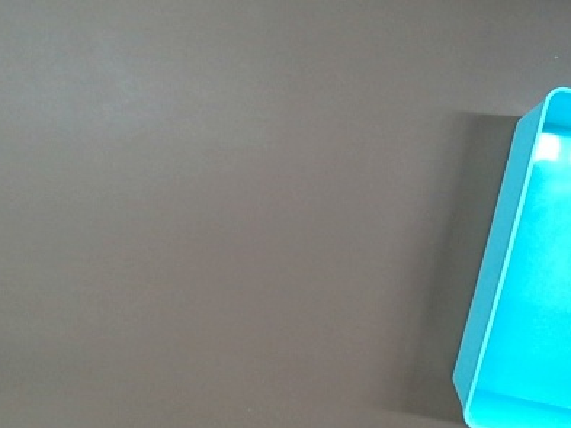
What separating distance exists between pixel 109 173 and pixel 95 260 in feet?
0.32

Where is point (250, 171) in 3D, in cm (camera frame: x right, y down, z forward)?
(-3.7, -4.4, 61.7)

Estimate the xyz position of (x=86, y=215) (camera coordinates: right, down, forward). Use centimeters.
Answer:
(-21.8, 0.3, 63.2)

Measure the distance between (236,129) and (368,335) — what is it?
0.874 feet

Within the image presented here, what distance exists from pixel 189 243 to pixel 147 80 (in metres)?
0.18

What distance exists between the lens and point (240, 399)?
62.4cm

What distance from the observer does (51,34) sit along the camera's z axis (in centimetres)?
63.0

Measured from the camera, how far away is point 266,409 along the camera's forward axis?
24.47 inches

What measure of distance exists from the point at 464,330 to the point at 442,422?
0.11 metres

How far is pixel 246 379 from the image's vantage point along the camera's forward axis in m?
0.62

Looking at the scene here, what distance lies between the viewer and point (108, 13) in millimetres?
625

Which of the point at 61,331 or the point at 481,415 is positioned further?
the point at 61,331

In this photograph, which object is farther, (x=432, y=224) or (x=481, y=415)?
(x=432, y=224)

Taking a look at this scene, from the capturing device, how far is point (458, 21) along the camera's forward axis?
59.6 cm

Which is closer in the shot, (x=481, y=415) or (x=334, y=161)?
(x=481, y=415)

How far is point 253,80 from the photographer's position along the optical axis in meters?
0.61

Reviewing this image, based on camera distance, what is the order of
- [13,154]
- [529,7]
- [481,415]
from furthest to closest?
[13,154] > [529,7] > [481,415]

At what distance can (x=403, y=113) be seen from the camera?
60.3cm

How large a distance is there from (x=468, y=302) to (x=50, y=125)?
19.48 inches

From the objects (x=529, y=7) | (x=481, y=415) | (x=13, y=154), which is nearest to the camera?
(x=481, y=415)

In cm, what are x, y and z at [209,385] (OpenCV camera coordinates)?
(-8.5, 19.4, 62.6)

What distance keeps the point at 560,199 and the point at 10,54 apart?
23.93 inches

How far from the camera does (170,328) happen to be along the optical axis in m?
0.63
